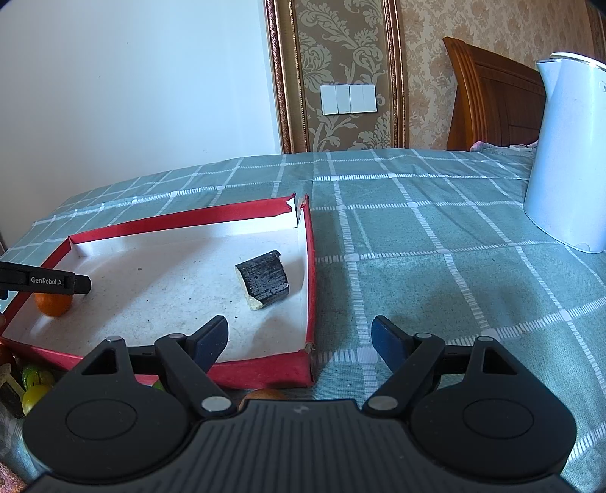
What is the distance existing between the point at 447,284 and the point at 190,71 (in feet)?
2.77

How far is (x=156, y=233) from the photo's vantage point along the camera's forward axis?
29.5 centimetres

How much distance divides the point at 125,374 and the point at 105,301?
0.22 metres

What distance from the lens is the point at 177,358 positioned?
0.07 meters

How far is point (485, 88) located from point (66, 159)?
1.49 metres

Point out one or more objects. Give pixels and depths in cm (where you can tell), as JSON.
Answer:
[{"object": "white kettle", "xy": [568, 152]}, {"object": "green checked cloth", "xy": [436, 242], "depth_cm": 26.2}, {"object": "wooden headboard", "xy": [492, 102], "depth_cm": 76.1}]

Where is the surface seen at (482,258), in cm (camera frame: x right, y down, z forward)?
(17.3, 0.5, 22.9)

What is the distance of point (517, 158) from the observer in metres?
0.52

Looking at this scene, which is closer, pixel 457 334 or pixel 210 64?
pixel 457 334

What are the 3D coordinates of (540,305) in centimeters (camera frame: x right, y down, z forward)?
(19.9, 4.3, 16.9)

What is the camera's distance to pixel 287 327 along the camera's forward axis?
19.1cm

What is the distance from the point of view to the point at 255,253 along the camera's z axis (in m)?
0.27

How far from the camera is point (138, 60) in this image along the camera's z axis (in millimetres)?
596

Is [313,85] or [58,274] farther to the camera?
[313,85]

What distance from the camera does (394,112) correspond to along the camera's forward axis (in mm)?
790

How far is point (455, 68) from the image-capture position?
0.73 m

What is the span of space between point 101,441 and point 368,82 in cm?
91.3

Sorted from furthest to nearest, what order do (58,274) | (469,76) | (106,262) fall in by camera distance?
(469,76) > (106,262) > (58,274)
